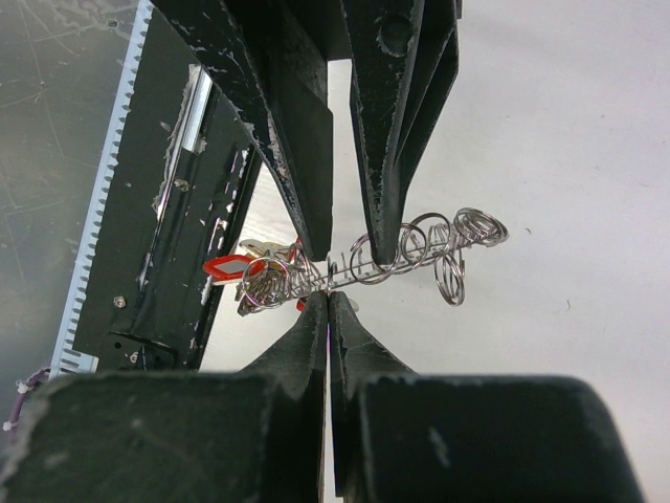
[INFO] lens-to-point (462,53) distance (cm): 35
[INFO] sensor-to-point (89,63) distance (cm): 35
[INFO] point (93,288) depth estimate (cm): 38
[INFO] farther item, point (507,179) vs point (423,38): point (507,179)
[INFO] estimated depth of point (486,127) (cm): 35
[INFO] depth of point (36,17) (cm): 35
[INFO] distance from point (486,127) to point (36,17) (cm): 40
